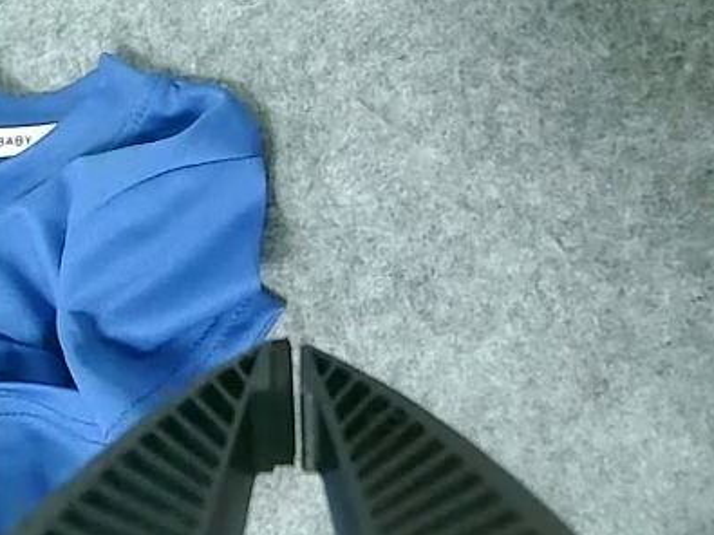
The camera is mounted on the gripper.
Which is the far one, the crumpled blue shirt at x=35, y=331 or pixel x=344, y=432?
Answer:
crumpled blue shirt at x=35, y=331
